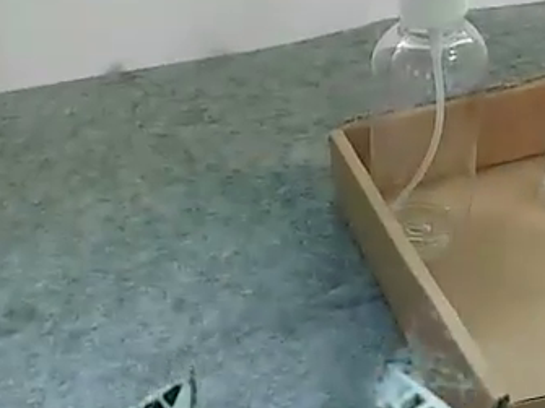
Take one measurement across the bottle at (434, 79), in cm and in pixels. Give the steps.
True span ≈ 3.9 cm
Edges: (376, 78), (483, 80)
Span in pixels = √((483 − 376)² + (80 − 78)²) = 107 px
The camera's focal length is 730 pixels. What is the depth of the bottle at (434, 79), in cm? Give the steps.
Depth = focal length × true span / span in pixels = 730 × 3.9 / 107 = 26.6 cm
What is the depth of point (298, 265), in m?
0.319
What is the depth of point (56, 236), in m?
0.354
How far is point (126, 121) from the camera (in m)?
0.420
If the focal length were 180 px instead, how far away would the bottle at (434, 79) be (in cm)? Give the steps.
Depth = focal length × true span / span in pixels = 180 × 3.9 / 107 = 6.6 cm
